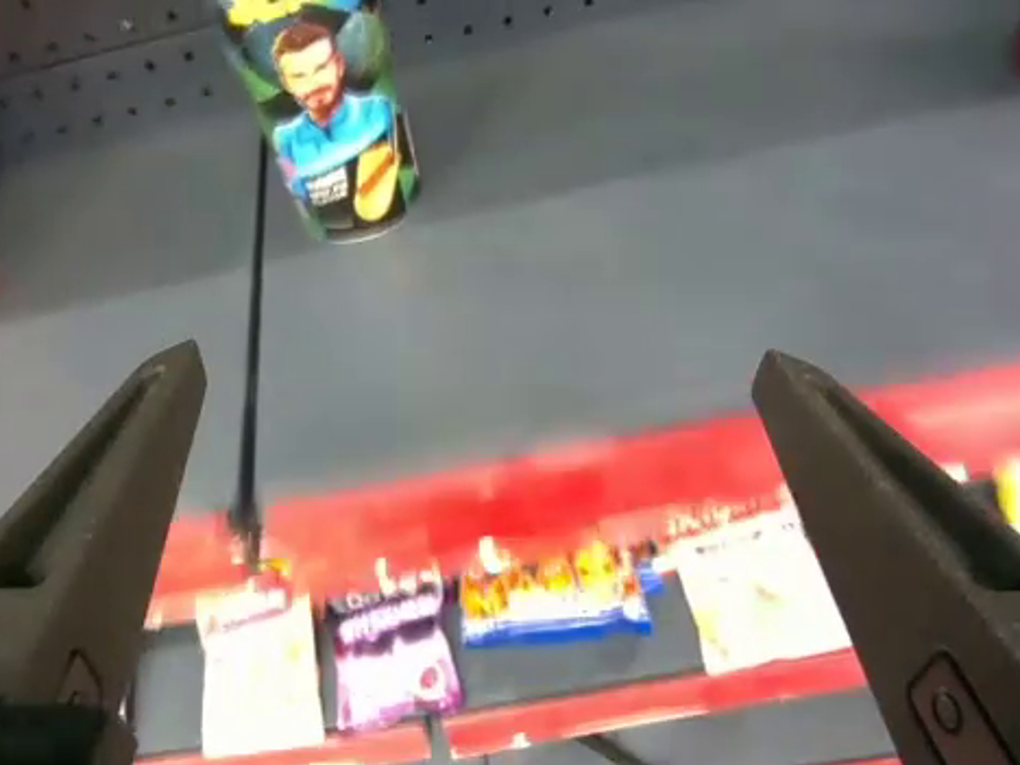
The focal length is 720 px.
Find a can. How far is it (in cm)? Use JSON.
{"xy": [308, 44], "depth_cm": 28.8}
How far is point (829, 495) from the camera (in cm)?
10.3
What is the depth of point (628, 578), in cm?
61.2
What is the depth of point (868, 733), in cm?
87.8
